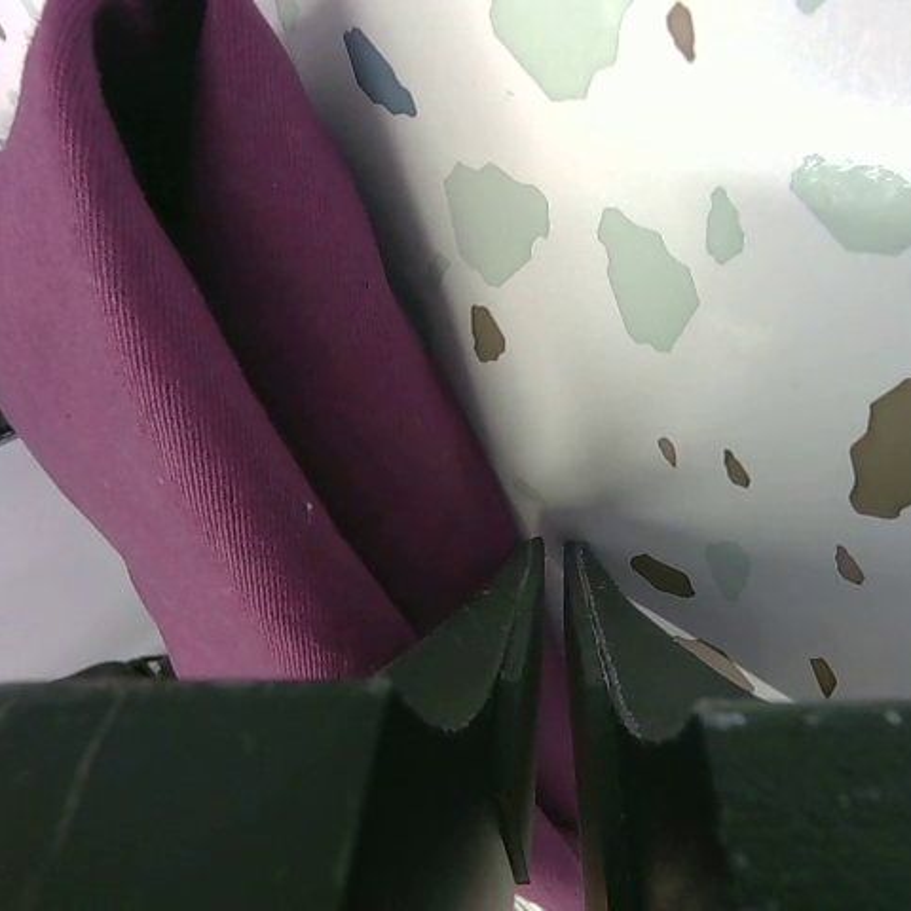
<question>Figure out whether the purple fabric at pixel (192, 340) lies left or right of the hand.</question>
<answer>left</answer>
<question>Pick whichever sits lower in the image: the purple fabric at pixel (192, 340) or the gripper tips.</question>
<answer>the gripper tips</answer>
